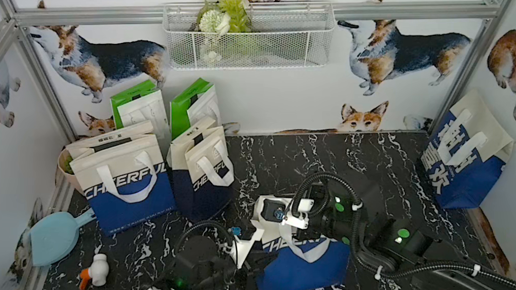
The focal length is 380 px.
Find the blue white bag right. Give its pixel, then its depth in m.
(462, 147), 0.967 m
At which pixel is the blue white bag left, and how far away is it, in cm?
(122, 174), 90.4 cm
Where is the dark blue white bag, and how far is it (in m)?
(202, 179), 0.901 m
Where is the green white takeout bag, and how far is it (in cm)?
(141, 105), 96.6 cm
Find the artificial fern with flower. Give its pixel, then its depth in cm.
(215, 23), 84.4 cm
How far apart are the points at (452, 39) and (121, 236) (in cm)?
103.1
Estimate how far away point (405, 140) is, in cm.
123.3
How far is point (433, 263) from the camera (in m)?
0.50
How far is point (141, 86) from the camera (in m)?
0.97
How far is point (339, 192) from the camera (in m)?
0.55
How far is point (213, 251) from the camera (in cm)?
67.4
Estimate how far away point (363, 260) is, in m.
0.55
